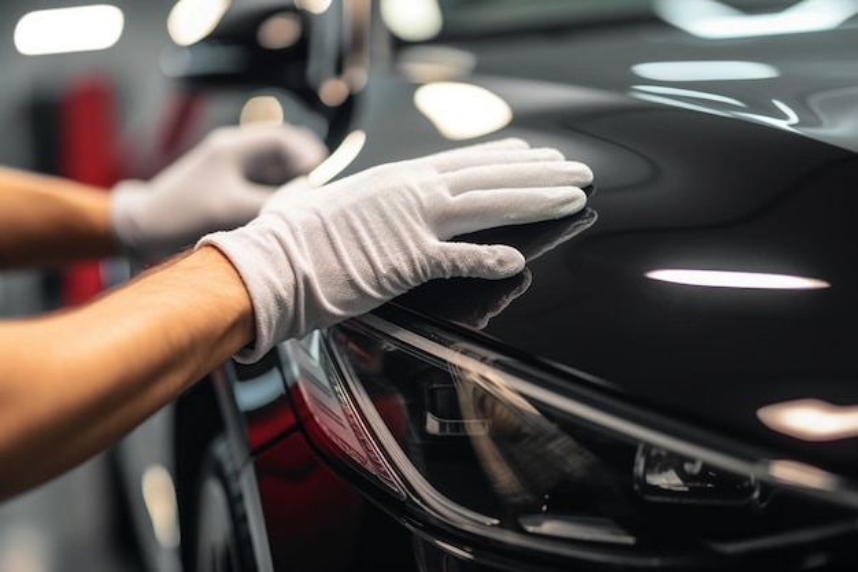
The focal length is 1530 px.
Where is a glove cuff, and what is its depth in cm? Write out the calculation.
Location: (261, 287)
Edges: (240, 229), (278, 340)
Size in pixels = sqrt((278 - 240)**2 + (340 - 229)**2) = 117 px
Real size ~ 7.3 cm
Distance from the camera = focal length * real size / size in pixels = 1530 * 7.3 / 117 = 95.5 cm
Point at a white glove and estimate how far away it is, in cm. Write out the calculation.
Location: (389, 232)
Edges: (244, 284), (584, 166)
Size in pixels = sqrt((584 - 244)**2 + (284 - 166)**2) = 360 px
Real size ~ 22.6 cm
Distance from the camera = focal length * real size / size in pixels = 1530 * 22.6 / 360 = 96.0 cm
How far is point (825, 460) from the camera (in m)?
0.79
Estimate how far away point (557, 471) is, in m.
0.84
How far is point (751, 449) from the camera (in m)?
0.79
